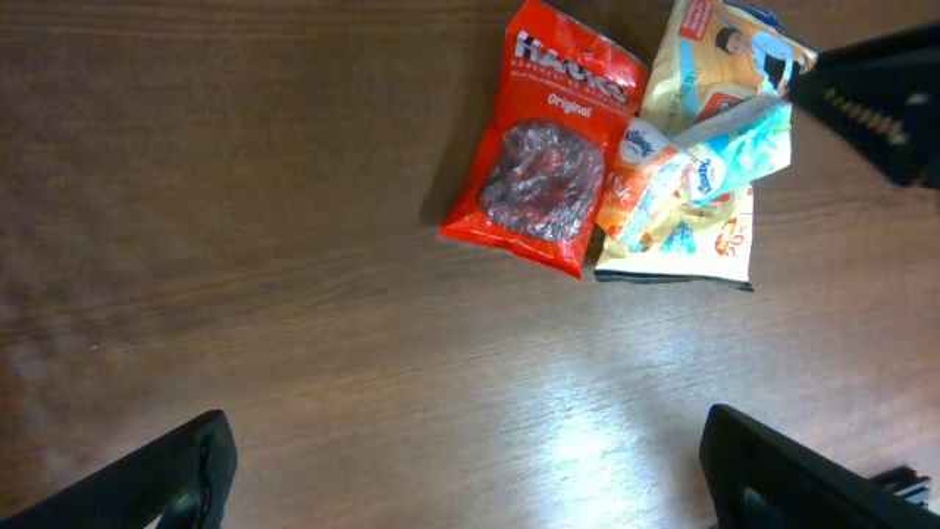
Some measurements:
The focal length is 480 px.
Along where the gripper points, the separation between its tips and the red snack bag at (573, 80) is 27 cm.
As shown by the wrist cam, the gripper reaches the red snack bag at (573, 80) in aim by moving up.
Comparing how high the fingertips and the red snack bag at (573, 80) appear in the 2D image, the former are lower.
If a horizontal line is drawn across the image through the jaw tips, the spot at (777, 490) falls below it.
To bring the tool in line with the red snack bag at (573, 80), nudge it right.
